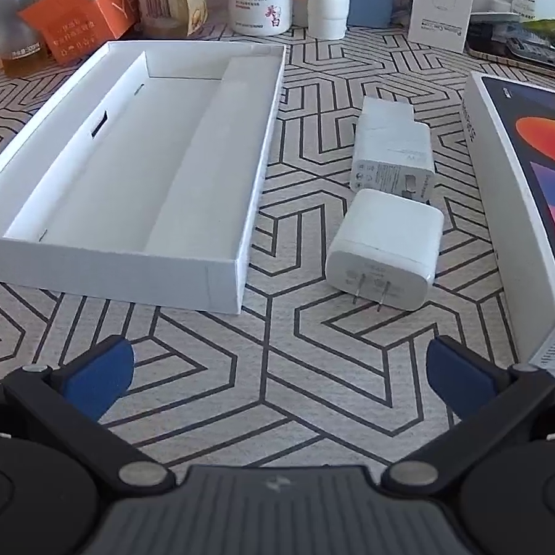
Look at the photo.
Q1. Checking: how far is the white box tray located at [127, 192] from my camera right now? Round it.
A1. 11 inches

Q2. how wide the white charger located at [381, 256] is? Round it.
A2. 2 inches

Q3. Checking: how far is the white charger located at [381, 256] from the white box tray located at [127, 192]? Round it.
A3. 6 inches

